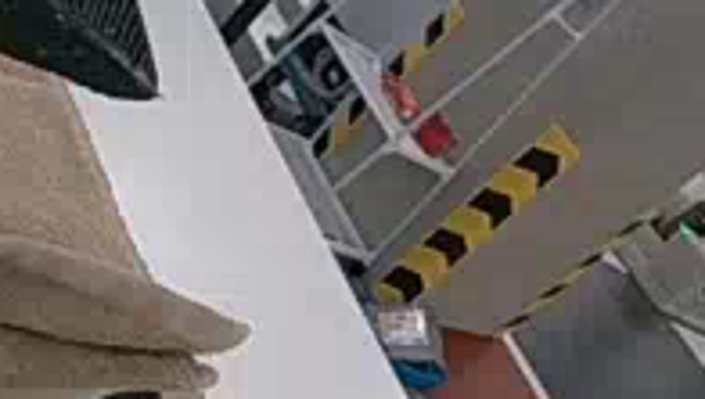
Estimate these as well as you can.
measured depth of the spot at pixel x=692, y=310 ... 7.02 metres
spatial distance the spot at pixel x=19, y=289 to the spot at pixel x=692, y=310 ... 7.57 metres
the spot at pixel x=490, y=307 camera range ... 2.78 metres
